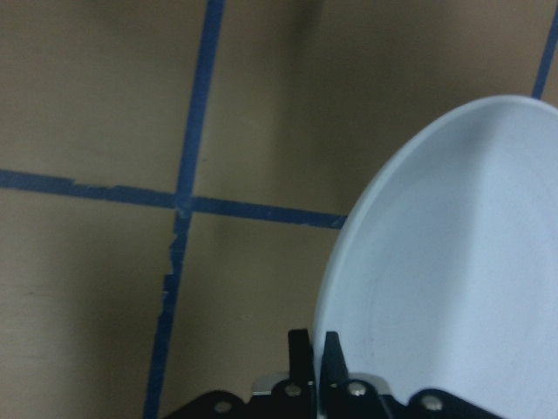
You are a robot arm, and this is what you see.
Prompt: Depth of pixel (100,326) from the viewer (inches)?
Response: 9.9 inches.

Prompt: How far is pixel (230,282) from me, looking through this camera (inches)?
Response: 10.6 inches.

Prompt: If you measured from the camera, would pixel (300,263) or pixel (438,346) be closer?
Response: Pixel (438,346).

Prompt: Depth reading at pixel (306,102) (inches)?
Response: 10.2 inches.

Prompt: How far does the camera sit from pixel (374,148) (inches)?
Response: 11.0 inches.

